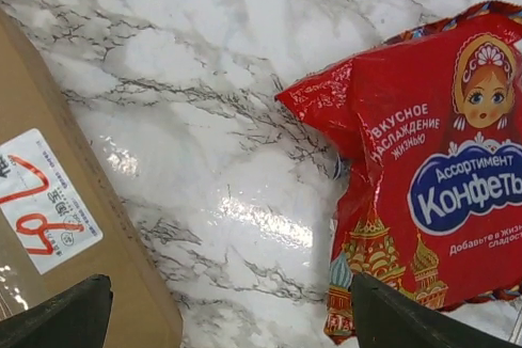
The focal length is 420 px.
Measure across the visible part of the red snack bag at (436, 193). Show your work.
Physical size ≈ 22.2 cm
Endpoints: (404, 33), (459, 305)
Apparent size = √((459 - 404)² + (305 - 33)²) = 278 px
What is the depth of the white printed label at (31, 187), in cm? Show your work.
Physical size ≈ 7.5 cm
Endpoints: (4, 143), (72, 255)
Apparent size = √((72 - 4)² + (255 - 143)²) = 131 px
Depth = focal length × physical size / apparent size = 420 × 7.5 / 131 = 24.0 cm
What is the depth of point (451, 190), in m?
0.314
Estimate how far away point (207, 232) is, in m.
0.348
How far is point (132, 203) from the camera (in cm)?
34.1
